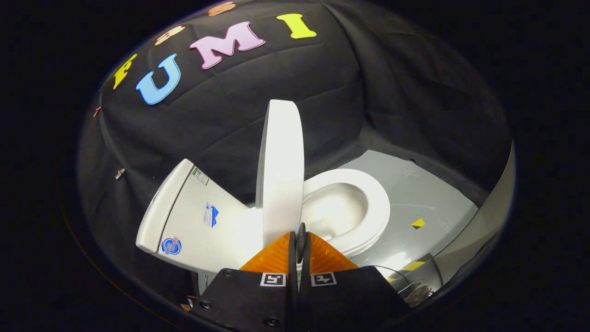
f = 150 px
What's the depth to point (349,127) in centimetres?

106.8

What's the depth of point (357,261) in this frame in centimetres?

55.5

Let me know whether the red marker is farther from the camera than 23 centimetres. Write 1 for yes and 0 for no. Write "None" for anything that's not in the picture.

None

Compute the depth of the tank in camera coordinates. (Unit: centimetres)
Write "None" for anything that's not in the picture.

31.0

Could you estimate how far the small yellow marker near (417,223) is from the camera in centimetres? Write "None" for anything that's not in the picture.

54.6

